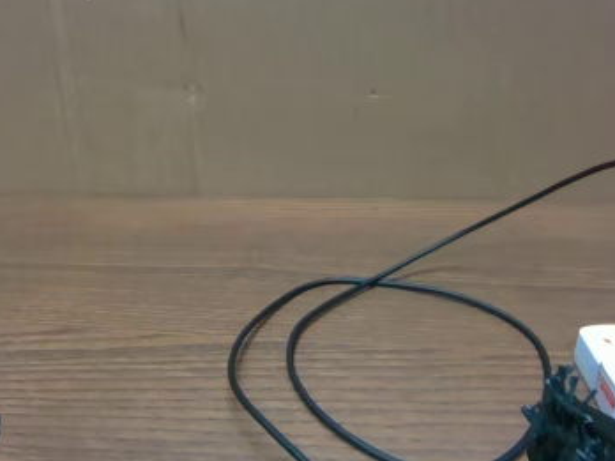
[request] Depth of pixel (198,242) from the viewer, in centimetres?
[reply] 55.1
[request] What's the straight distance from pixel (184,262) over to pixel (396,408), in centimetres?
[reply] 24.5
[request] Camera distance of pixel (559,287), in centimetres?
[reply] 47.6
[request] Does pixel (184,262) appear deeper in the image than pixel (396,408)?
[reply] Yes.
[request] Pixel (230,101) from pixel (225,66), distance, in centimetres?
[reply] 3.8
[request] how far away is pixel (225,66) from the camera in this shot
Report lengths in centimetres.
[reply] 59.1
